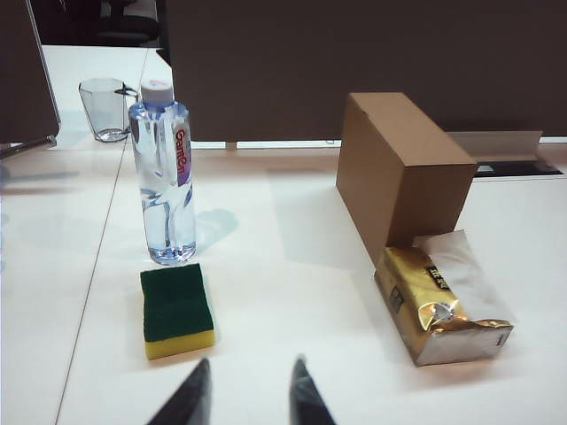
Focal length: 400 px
depth of the tissue pack at pixel (436,328) - 42 cm
the sponge at pixel (178,322) est. width - 7 cm
